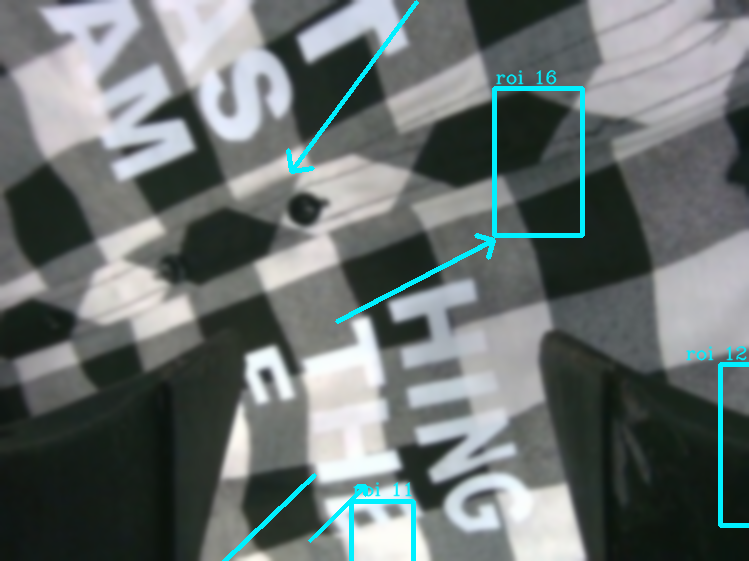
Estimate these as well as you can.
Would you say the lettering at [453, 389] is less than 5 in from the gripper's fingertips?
yes
